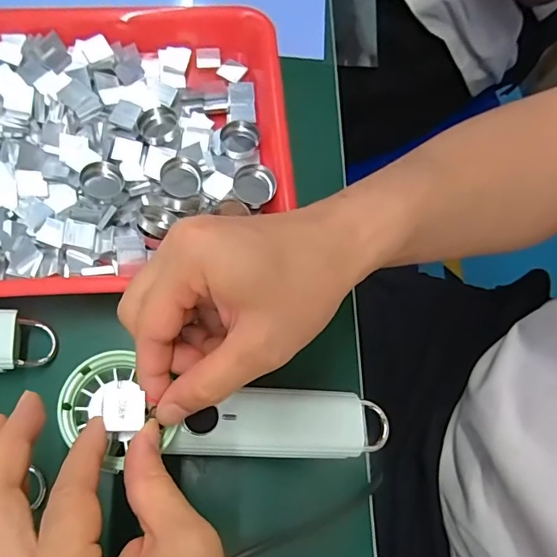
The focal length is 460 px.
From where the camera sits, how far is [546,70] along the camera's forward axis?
4.593 feet

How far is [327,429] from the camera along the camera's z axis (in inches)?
10.60

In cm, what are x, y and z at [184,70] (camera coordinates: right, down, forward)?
(-8.1, -16.8, 40.2)

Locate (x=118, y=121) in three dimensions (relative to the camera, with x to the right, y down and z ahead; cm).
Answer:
(-12.3, -11.6, 35.3)

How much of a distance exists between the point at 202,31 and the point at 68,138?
0.155m

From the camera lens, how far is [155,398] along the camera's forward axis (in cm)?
22.1

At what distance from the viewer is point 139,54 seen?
15.82 inches

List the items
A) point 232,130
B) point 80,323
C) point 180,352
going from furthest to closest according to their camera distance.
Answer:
point 232,130 > point 80,323 > point 180,352

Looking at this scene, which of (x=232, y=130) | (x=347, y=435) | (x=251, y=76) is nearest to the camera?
(x=347, y=435)

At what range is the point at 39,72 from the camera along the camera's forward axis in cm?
37.1

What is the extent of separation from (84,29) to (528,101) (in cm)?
33.0

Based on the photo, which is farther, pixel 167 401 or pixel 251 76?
pixel 251 76

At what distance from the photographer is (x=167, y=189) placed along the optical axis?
1.101 ft

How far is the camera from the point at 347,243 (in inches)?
8.99

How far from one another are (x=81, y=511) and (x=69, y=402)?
0.080 metres

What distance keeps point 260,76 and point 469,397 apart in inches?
12.37

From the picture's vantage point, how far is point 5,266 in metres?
0.292

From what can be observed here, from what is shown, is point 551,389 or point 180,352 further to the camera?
point 551,389

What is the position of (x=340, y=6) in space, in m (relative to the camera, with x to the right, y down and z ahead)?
(0.069, -0.331, 0.646)

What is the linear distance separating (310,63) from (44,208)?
0.256 m

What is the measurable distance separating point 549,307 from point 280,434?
21.1cm

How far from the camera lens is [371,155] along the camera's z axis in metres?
0.784

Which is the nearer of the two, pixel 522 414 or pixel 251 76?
pixel 522 414
